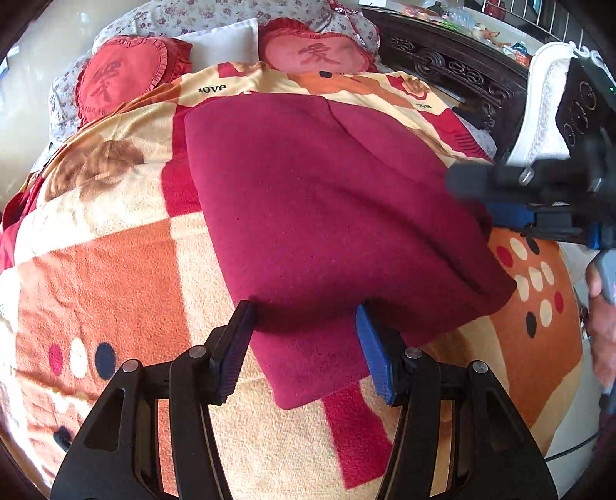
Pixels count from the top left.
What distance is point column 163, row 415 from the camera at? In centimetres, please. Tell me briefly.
Point column 163, row 415 sits about 11.1 cm away.

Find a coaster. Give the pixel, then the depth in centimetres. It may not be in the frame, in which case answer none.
none

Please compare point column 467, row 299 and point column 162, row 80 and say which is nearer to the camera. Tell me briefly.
That's point column 467, row 299.

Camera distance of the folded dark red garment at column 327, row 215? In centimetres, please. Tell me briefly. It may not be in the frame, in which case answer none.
Close to 13.9 cm.

